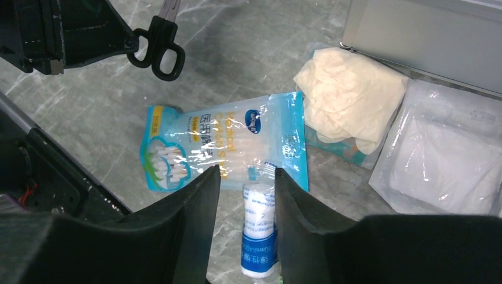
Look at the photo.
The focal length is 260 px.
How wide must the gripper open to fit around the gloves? I'd say 8.8 centimeters.
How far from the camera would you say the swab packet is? It's 24.5 centimeters away.
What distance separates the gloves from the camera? 21.6 centimeters from the camera.
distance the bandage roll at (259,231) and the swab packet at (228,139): Roughly 8.8 centimeters in a straight line.
